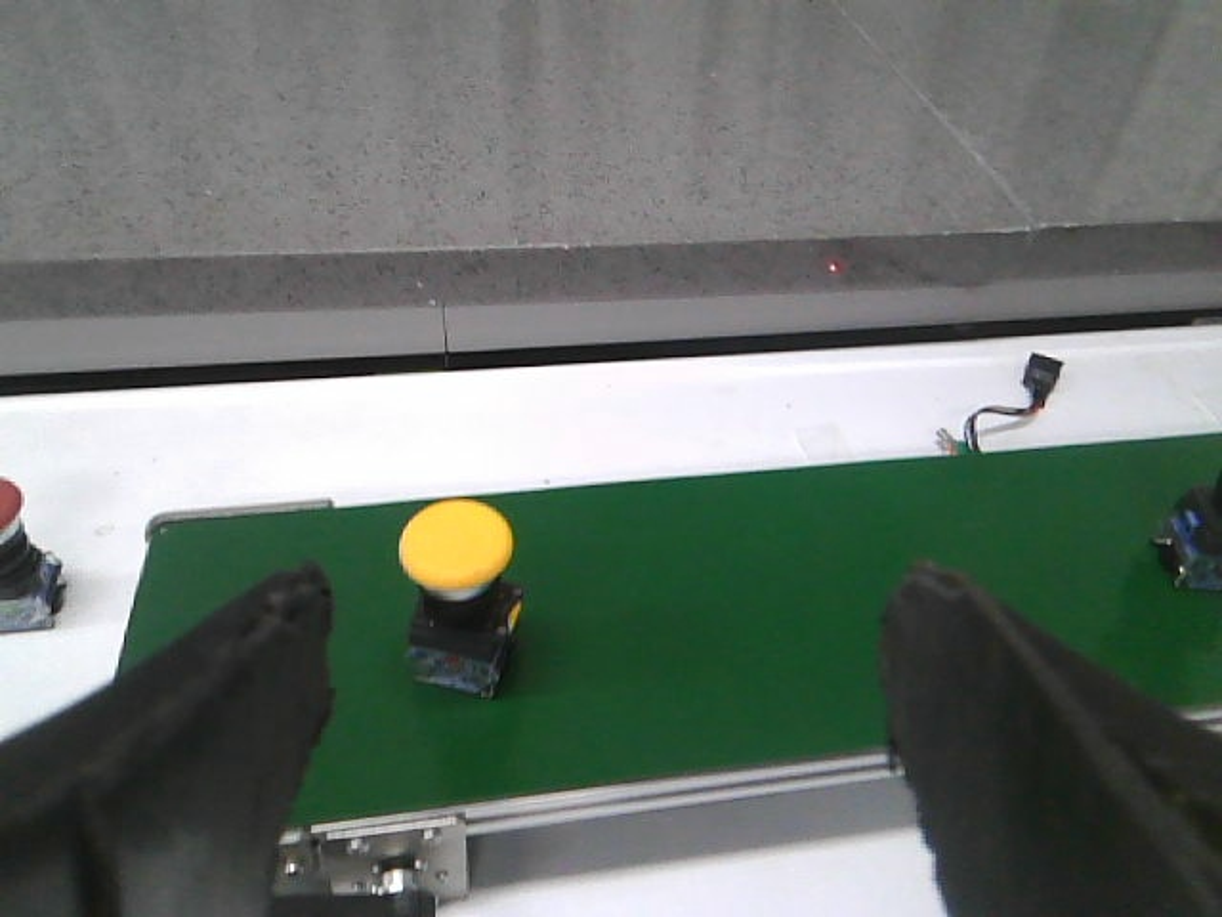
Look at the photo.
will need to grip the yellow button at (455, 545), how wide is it 39 millimetres.
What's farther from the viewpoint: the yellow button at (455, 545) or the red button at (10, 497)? The red button.
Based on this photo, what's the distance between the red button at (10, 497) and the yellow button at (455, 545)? 226 millimetres.
